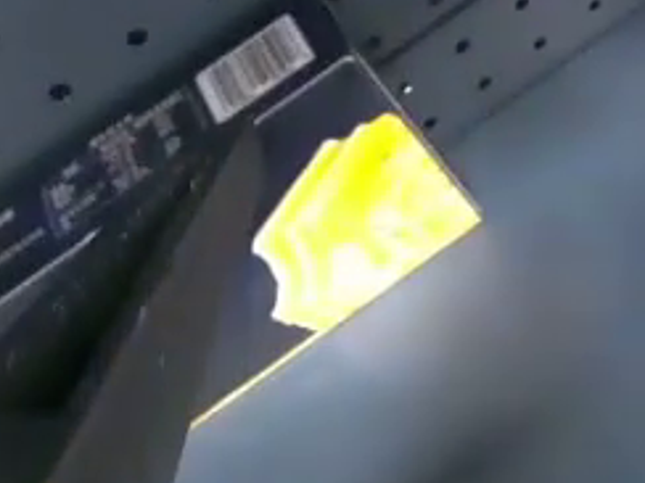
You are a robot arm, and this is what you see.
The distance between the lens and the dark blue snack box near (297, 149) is 9 in.
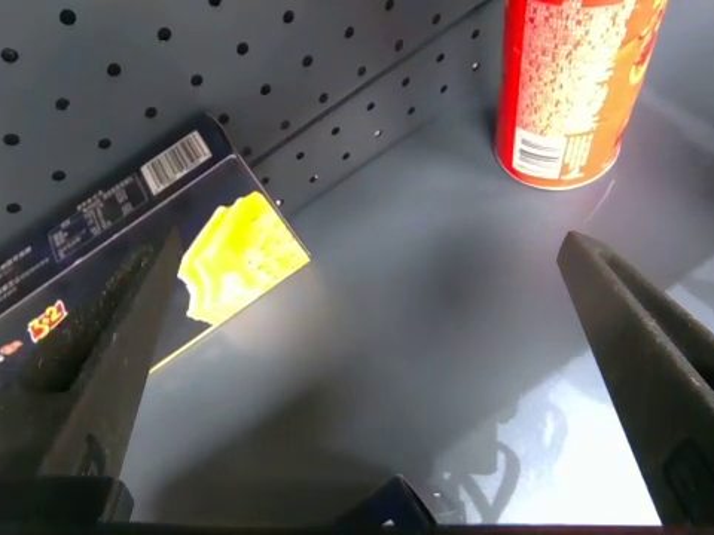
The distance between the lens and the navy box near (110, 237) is 8 in.
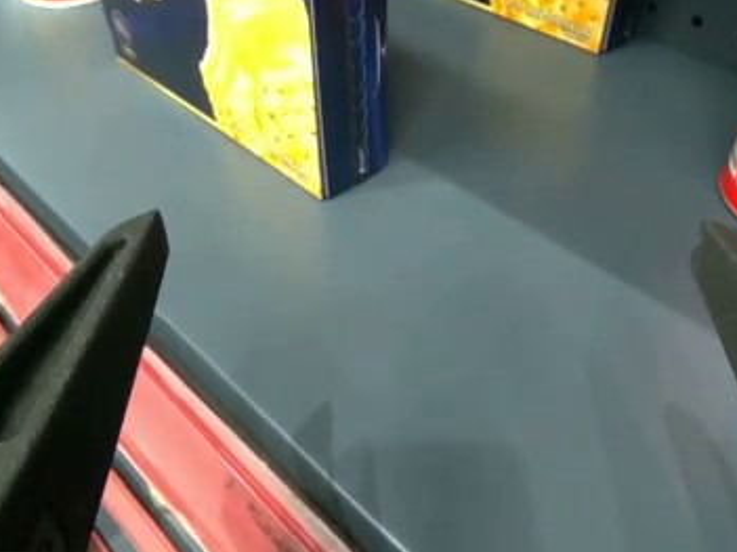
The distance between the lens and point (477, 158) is 12 in.
